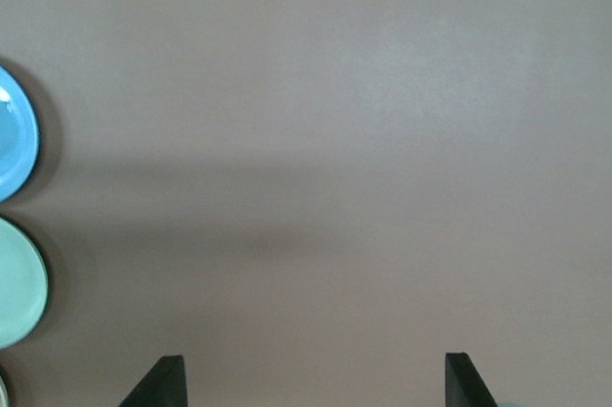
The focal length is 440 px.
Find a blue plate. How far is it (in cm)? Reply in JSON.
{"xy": [8, 151], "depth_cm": 55.7}
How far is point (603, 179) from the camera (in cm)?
58.7
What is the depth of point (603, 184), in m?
0.589
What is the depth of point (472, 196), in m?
0.589
